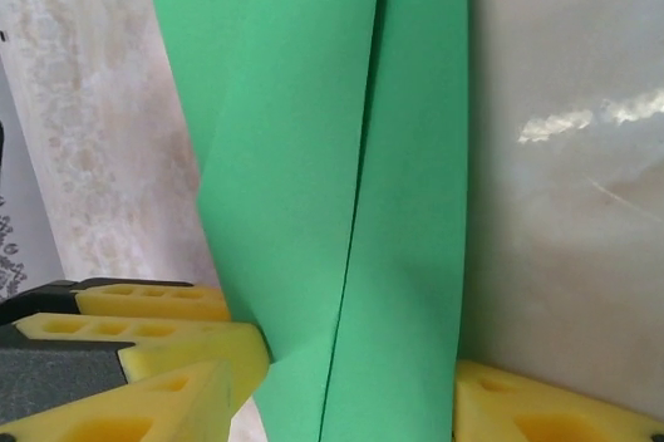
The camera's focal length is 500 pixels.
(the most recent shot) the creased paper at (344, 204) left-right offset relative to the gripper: 0.2 cm right
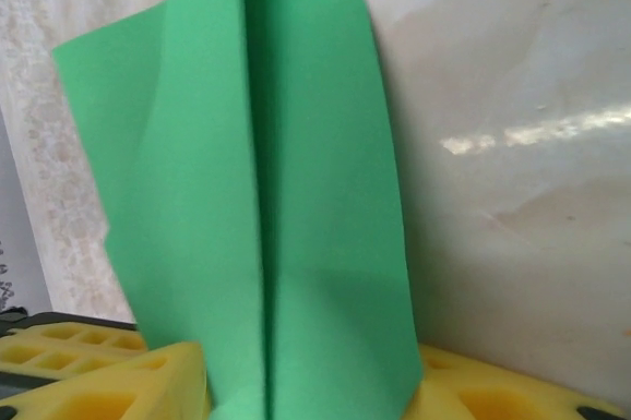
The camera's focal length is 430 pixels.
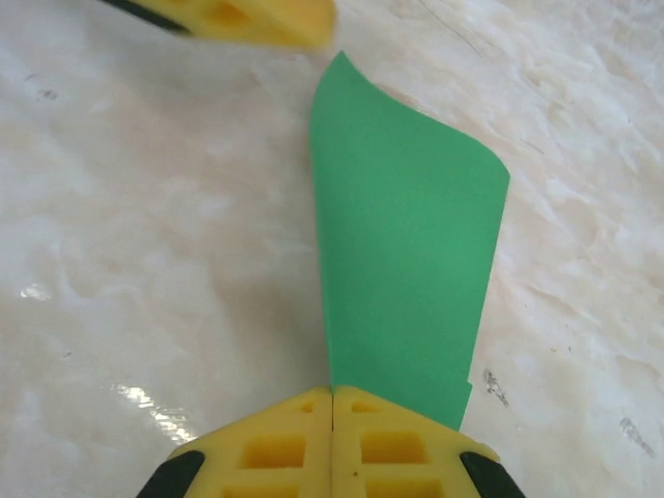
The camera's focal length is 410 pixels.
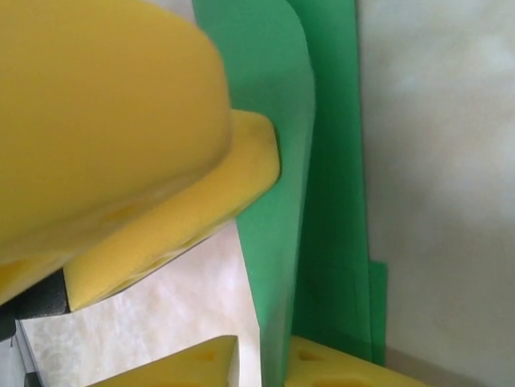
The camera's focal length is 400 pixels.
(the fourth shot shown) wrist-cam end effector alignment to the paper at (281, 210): 0.6 cm right, 2.9 cm up
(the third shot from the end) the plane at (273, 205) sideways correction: 0.5 cm left
